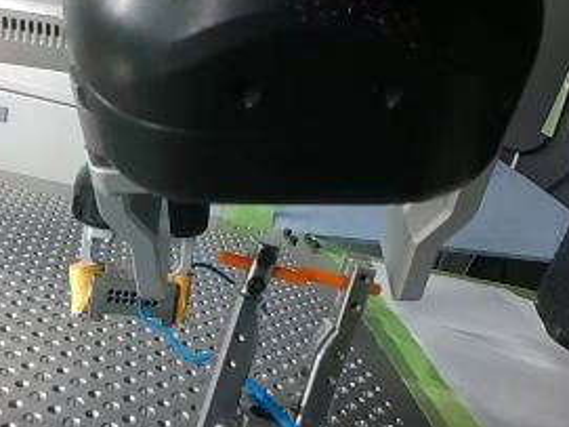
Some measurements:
[request] Estimate the distance between the camera and the point at (551, 114). (in cm) Roughly is fine.
[reply] About 127 cm from the camera.
[request] Find the distance between the point at (315, 316) and the camera. (in cm) Roughly is fine.
[reply] 56 cm, roughly.
[request] What depth would a depth sensor at the camera report for the point at (74, 289) in cm? Roughly is fine.
[reply] Somewhere near 34 cm.
[request] how far is the point at (551, 114) from the point at (425, 364) in real life
(in cm) Roughly is fine.
[reply] I get 88 cm.
[request] does the point at (544, 70) exceed 70 cm in distance from the camera
[reply] yes
[request] How do the point at (286, 381) and the point at (276, 297) compare, which is closer to the camera?
[reply] The point at (286, 381), by the look of it.
